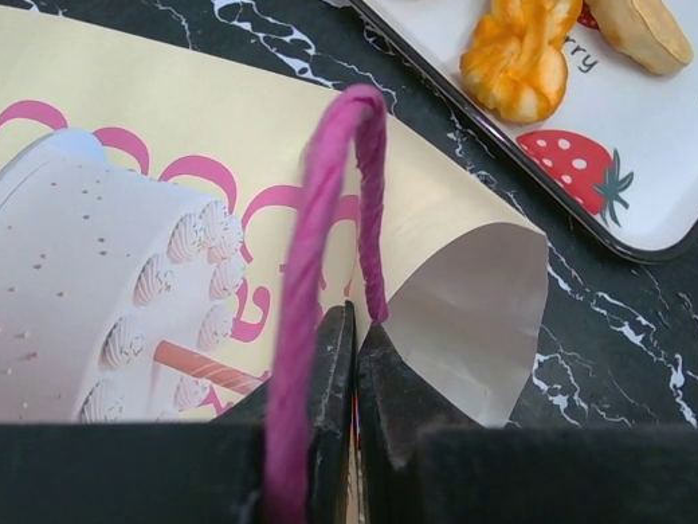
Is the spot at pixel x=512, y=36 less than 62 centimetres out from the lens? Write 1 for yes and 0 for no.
1
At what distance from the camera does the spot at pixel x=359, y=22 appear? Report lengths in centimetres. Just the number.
38.4
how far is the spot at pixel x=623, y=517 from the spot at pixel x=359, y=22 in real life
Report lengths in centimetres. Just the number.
39.4
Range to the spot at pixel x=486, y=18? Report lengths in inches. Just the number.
14.7
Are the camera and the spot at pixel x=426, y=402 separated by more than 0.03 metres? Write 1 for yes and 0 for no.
1
